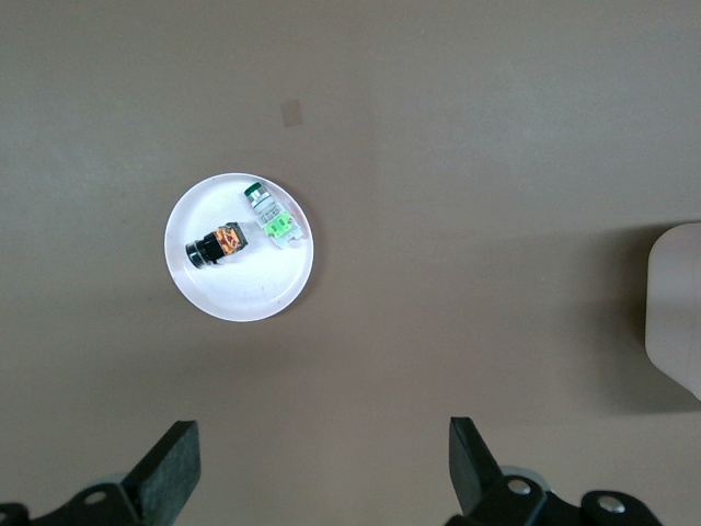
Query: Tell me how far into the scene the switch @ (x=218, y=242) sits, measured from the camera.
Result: Roughly 50.9 cm.
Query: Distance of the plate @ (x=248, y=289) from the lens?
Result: Roughly 54.9 cm.
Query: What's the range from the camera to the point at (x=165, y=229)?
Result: Roughly 54.2 cm.
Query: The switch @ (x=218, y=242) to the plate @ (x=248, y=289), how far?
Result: Roughly 7.5 cm.
